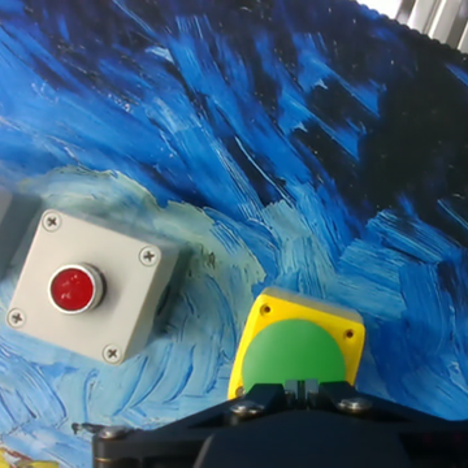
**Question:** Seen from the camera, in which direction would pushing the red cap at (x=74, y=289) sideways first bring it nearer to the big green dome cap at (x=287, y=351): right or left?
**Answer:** Right

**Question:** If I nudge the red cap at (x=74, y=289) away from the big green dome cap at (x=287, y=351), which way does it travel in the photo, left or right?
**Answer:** Left

